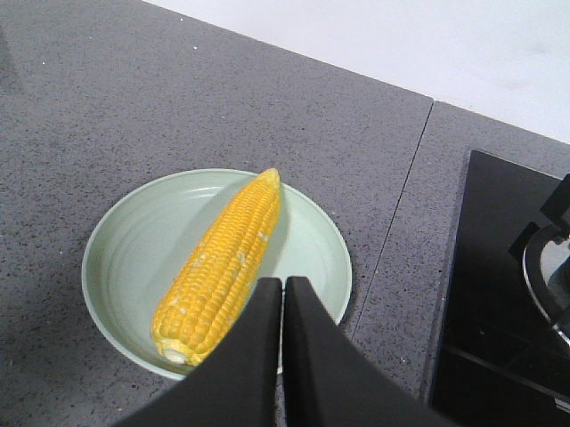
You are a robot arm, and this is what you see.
I'd like the distance from the camera to the surface at x=122, y=117. (Unit: centimeters)
Answer:
46.6
Camera-to-surface at x=149, y=267 range, in centimeters?
Answer:
33.0
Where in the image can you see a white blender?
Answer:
No white blender in this image
Give the pixel coordinates of a green plate.
Answer:
x=134, y=259
